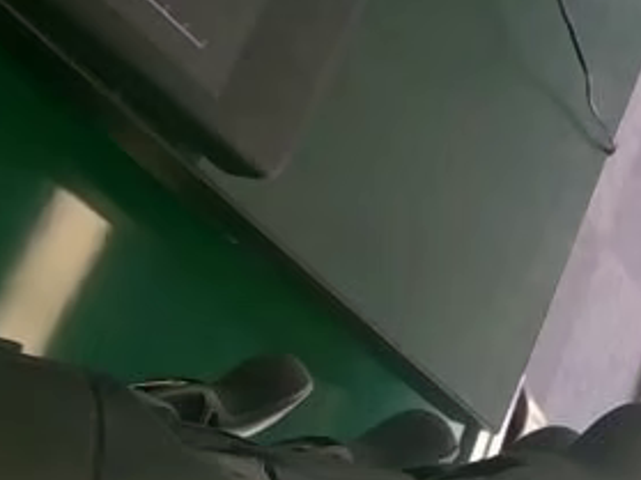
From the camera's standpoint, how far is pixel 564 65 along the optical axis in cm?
62.0

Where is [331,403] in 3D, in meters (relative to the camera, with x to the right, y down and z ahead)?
(0.008, 0.091, 0.568)

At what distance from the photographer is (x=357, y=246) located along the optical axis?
1.632ft

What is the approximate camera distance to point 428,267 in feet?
1.803

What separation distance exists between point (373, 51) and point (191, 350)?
6.57 inches

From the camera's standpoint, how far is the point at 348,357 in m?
0.565

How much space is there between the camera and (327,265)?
0.480m

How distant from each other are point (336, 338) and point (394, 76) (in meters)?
0.152

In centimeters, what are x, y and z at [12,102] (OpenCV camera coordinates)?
(-11.7, -5.4, 39.0)

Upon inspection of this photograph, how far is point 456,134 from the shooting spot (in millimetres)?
545

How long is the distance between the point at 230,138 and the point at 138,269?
10.4 centimetres

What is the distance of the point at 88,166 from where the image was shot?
1.380 feet

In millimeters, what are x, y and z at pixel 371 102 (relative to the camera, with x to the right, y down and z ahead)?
(26, -68, 483)

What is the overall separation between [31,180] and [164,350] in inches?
4.27

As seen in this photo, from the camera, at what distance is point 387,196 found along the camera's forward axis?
507 millimetres

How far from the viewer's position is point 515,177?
0.604 meters

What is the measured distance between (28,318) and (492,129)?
0.286 metres
